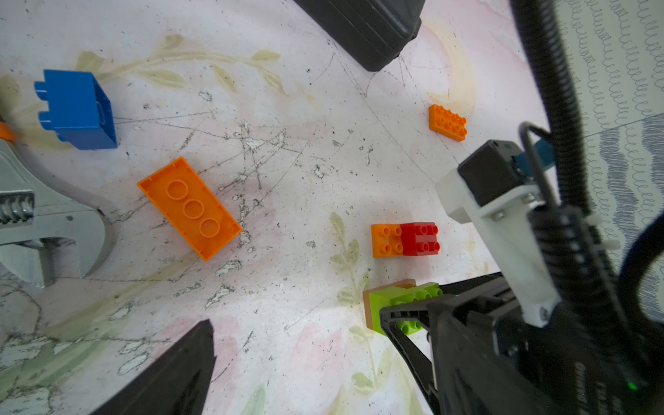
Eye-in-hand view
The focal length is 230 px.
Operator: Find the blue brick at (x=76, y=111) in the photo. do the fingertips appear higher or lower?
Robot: The fingertips are lower in the photo.
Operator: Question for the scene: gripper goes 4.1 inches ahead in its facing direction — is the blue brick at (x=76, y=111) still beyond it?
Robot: nope
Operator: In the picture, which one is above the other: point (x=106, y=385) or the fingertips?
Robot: In the picture, the fingertips are above point (x=106, y=385).
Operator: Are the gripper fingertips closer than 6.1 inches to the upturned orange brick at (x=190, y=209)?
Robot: yep
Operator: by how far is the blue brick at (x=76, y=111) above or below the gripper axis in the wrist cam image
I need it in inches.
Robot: About 2.8 inches up.
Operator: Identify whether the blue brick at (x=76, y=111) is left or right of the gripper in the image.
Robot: Left, that's it.
